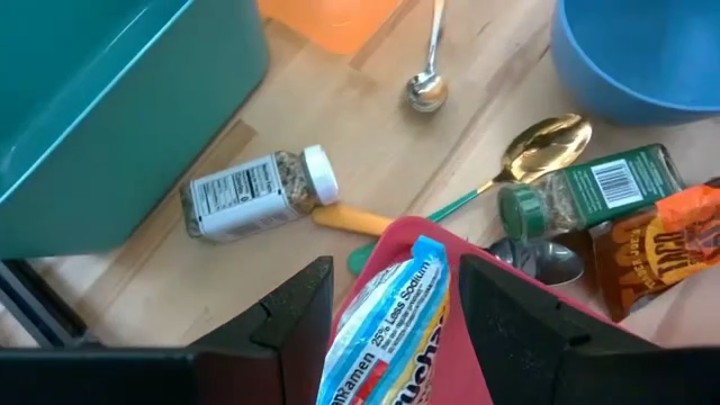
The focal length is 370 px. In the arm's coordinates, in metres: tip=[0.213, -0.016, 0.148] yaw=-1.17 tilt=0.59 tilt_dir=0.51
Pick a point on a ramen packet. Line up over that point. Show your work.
Ramen packet: at (387, 326)
Where the gripper would land: (395, 278)
Offset right in the picture ≈ -0.004 m
Offset up in the picture ≈ -0.022 m
Picture right, in the arm's axes = (cos(yaw), sin(yaw)) = (cos(-1.17), sin(-1.17)) = (0.390, -0.921)
Picture up, in the arm's axes = (-sin(yaw), cos(yaw)) = (0.921, 0.390)
Move = offset right * picture right + offset up * picture up = -0.004 * (0.390, -0.921) + (-0.022) * (0.921, 0.390) = (-0.022, -0.005) m
New position = tip + move = (0.213, -0.016) + (-0.022, -0.005) = (0.191, -0.021) m
Distance to move = sqrt((-0.022)^2 + (-0.005)^2) = 0.023 m
Lined up already (within 0.02 m)? 0.023 >= 0.02, so no
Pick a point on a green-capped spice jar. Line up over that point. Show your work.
Green-capped spice jar: at (594, 194)
Where the gripper would land: (395, 278)
Offset right in the picture ≈ 0.129 m
Offset up in the picture ≈ 0.054 m
Picture right, in the arm's axes = (cos(yaw), sin(yaw)) = (cos(-1.17), sin(-1.17)) = (0.390, -0.921)
Picture up, in the arm's axes = (-sin(yaw), cos(yaw)) = (0.921, 0.390)
Move = offset right * picture right + offset up * picture up = 0.129 * (0.390, -0.921) + 0.054 * (0.921, 0.390) = (0.100, -0.098) m
New position = tip + move = (0.213, -0.016) + (0.100, -0.098) = (0.313, -0.114) m
Distance to move = sqrt(0.100^2 + (-0.098)^2) = 0.140 m
Lined up already (within 0.02 m)? 0.140 >= 0.02, so no
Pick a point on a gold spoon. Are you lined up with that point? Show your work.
Gold spoon: at (540, 146)
Where the gripper would land: (395, 278)
Offset right in the picture ≈ 0.107 m
Offset up in the picture ≈ 0.095 m
Picture right, in the arm's axes = (cos(yaw), sin(yaw)) = (cos(-1.17), sin(-1.17)) = (0.390, -0.921)
Picture up, in the arm's axes = (-sin(yaw), cos(yaw)) = (0.921, 0.390)
Move = offset right * picture right + offset up * picture up = 0.107 * (0.390, -0.921) + 0.095 * (0.921, 0.390) = (0.129, -0.061) m
New position = tip + move = (0.213, -0.016) + (0.129, -0.061) = (0.342, -0.077) m
Distance to move = sqrt(0.129^2 + (-0.061)^2) = 0.143 m
Lined up (within 0.02 m)? 0.143 >= 0.02, so no
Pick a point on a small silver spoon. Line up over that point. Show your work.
Small silver spoon: at (429, 78)
Where the gripper would land: (395, 278)
Offset right in the picture ≈ 0.032 m
Offset up in the picture ≈ 0.162 m
Picture right, in the arm's axes = (cos(yaw), sin(yaw)) = (cos(-1.17), sin(-1.17)) = (0.390, -0.921)
Picture up, in the arm's axes = (-sin(yaw), cos(yaw)) = (0.921, 0.390)
Move = offset right * picture right + offset up * picture up = 0.032 * (0.390, -0.921) + 0.162 * (0.921, 0.390) = (0.162, 0.034) m
New position = tip + move = (0.213, -0.016) + (0.162, 0.034) = (0.375, 0.018) m
Distance to move = sqrt(0.162^2 + 0.034^2) = 0.166 m
Lined up already (within 0.02 m)? 0.166 >= 0.02, so no
